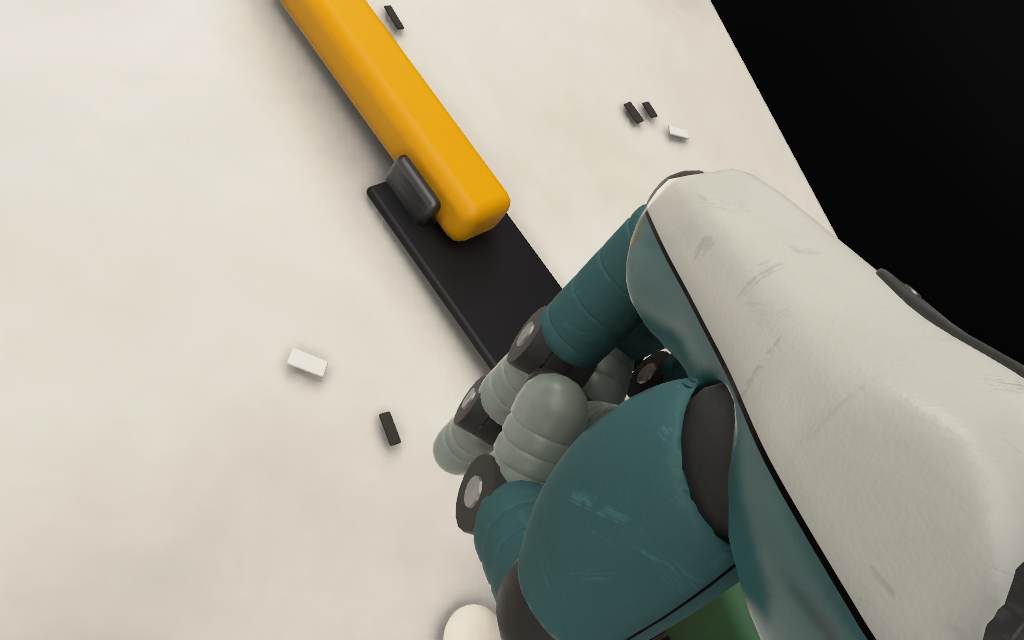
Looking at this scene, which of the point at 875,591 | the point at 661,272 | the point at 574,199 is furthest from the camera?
the point at 574,199

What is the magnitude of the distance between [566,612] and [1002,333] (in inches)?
32.38

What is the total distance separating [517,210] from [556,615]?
13.00 inches

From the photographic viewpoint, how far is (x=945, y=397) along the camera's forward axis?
0.076 m

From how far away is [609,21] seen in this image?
55.8 cm

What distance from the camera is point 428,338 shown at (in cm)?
35.8

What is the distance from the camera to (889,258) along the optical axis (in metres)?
0.845

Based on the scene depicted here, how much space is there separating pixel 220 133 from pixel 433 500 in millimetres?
196

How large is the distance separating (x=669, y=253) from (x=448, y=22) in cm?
38.9

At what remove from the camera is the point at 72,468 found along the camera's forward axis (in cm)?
26.0

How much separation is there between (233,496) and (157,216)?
0.405 feet

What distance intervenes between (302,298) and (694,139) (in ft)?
1.113

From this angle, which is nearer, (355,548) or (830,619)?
(830,619)

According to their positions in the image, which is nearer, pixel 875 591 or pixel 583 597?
pixel 875 591

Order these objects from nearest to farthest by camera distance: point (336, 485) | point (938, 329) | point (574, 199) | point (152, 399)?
1. point (938, 329)
2. point (152, 399)
3. point (336, 485)
4. point (574, 199)

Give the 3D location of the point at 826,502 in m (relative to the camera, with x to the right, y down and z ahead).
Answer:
(0.032, 0.019, 0.076)

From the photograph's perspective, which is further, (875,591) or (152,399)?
(152,399)

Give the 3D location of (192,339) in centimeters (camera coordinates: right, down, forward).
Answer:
(-12.9, 0.8, 30.0)

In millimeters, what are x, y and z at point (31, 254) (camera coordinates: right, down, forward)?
(-183, -25, 282)

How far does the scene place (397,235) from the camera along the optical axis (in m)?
0.368

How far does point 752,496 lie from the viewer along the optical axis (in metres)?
0.084

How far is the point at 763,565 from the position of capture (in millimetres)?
82

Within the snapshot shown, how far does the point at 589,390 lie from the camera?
0.172 meters
